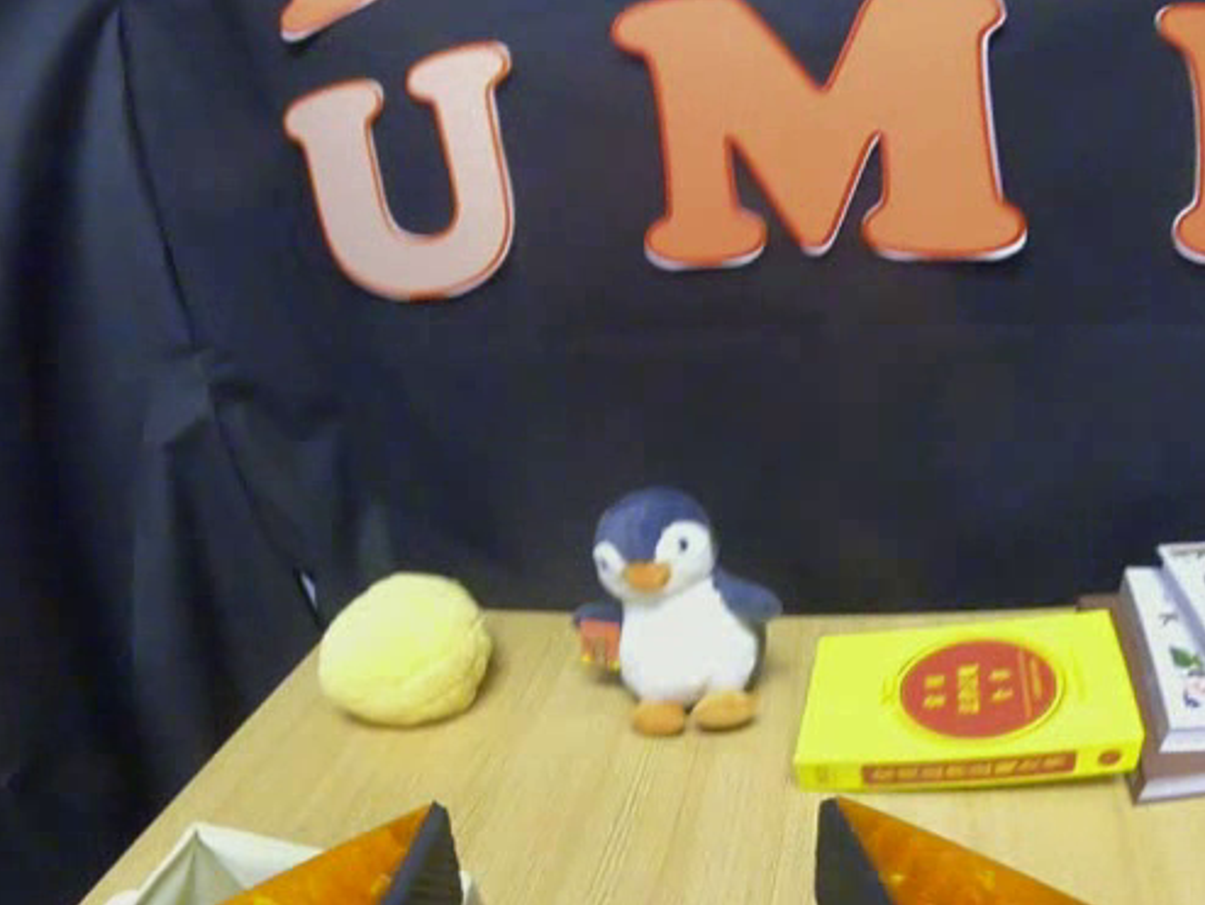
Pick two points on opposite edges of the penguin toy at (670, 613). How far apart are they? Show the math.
Actual span ~ 13.5 cm
Opposite edges: (610, 600), (762, 634)
Apparent span = sqrt((762 - 610)**2 + (634 - 600)**2) = 156 px
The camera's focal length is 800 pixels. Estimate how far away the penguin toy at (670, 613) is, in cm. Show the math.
Distance = focal length * actual span / apparent span = 800 * 13.5 / 156 = 69.2 cm
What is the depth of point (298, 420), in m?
1.081
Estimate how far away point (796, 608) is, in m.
0.890
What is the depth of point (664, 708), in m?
0.661
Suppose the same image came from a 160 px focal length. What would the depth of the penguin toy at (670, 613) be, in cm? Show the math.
Distance = focal length * actual span / apparent span = 160 * 13.5 / 156 = 13.8 cm
